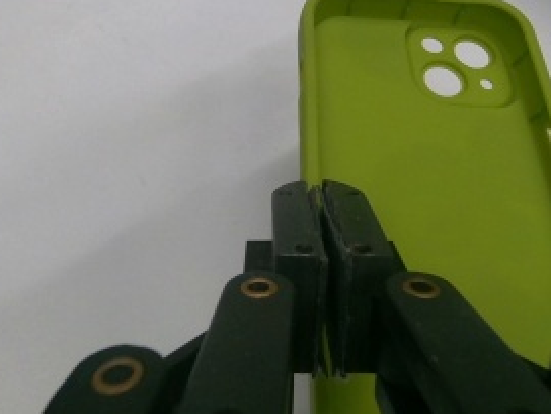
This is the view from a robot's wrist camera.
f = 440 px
Is the spot at 77,5 nearer to the camera than the spot at 96,128, or the other way round?

The spot at 96,128

How far is the spot at 211,220 from the spot at 134,293, in cm? No need to be exact. Write numbers in words.

Four centimetres

how far away is the spot at 134,293 from the camera in this shot
Use cm. No need to be exact. Write numbers in words.

Sixteen centimetres

Is the spot at 75,212 at a shallower depth than the spot at 221,98?

Yes

I'd like the distance from the camera to the spot at 211,220. Use cm. No need to be exact. Write numbers in words.

Seventeen centimetres

I want to know how far the spot at 191,301 is from the camera. Use cm. No need to be exact. Write numbers in words.

Sixteen centimetres

